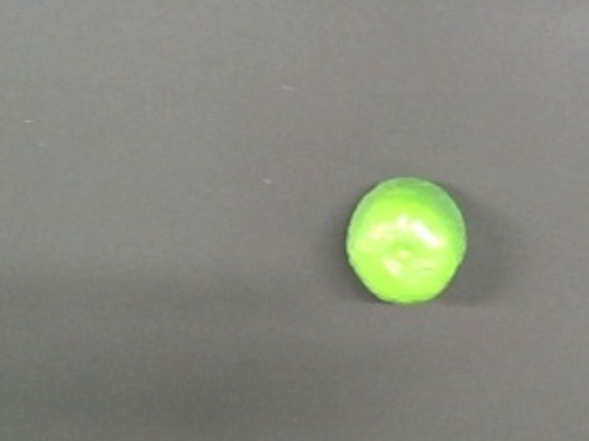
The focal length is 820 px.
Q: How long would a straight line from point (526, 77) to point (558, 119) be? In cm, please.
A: 3.5 cm
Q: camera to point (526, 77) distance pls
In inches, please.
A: 20.4 in
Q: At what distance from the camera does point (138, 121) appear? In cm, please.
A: 56.7 cm
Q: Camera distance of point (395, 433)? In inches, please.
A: 22.5 in
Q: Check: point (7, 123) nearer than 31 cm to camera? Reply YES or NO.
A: NO
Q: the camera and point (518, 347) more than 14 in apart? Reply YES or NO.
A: YES
